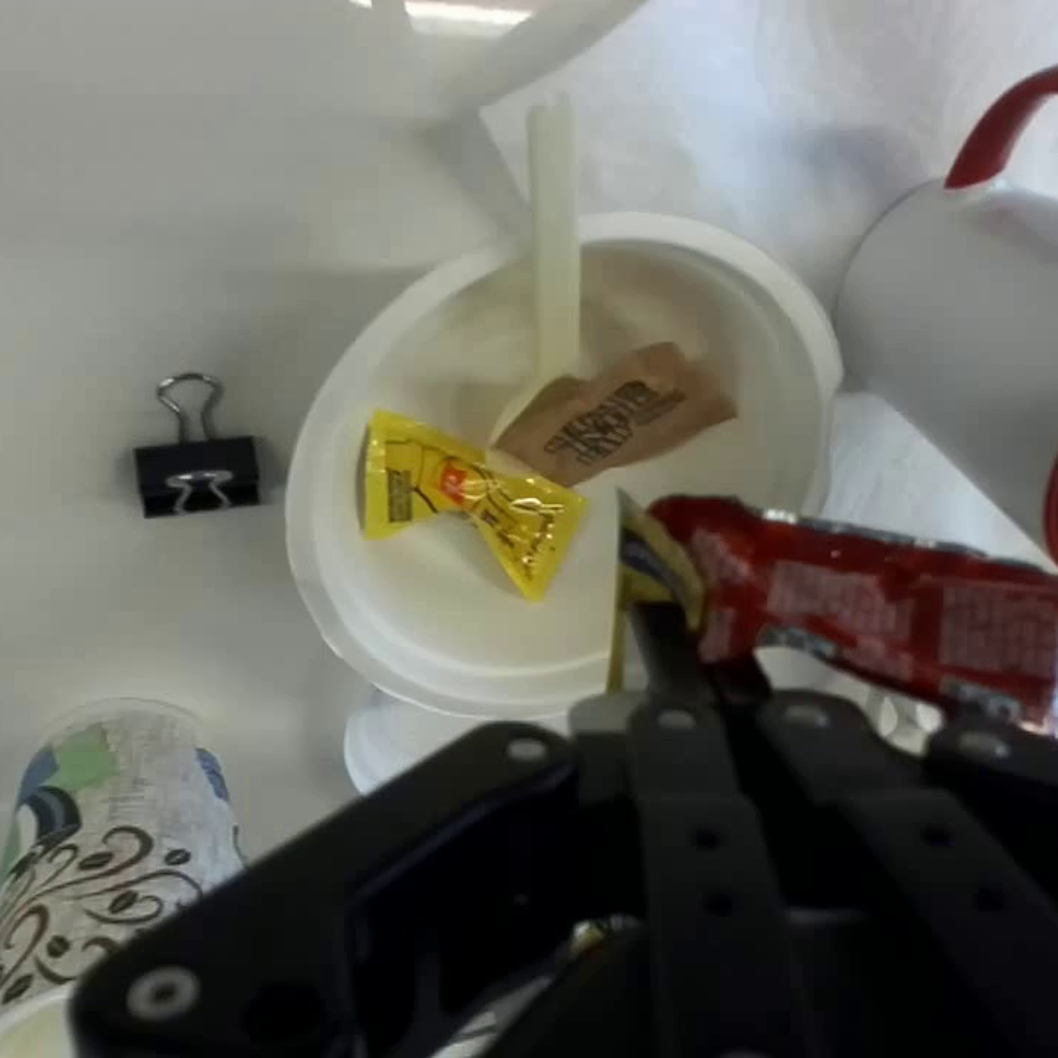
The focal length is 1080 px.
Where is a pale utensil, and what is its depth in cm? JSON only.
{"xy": [554, 243], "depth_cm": 23.6}
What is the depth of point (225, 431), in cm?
30.5
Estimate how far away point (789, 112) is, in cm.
29.9
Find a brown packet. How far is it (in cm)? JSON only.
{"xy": [623, 412], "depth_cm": 31.4}
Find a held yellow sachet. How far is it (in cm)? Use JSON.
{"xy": [656, 566], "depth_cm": 16.7}
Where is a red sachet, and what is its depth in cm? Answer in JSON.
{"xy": [897, 606], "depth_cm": 15.2}
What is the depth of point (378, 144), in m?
0.274
